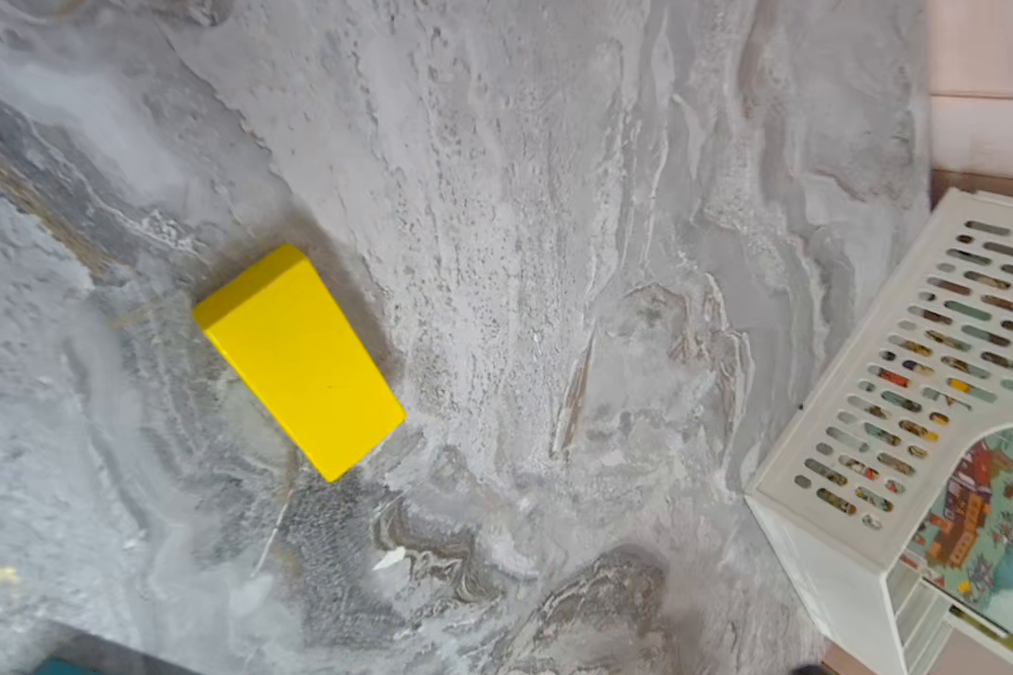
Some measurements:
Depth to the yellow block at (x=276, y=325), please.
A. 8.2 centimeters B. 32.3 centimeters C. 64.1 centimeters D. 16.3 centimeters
D. 16.3 centimeters
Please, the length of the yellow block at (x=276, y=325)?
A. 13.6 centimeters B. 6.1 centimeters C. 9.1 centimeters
B. 6.1 centimeters
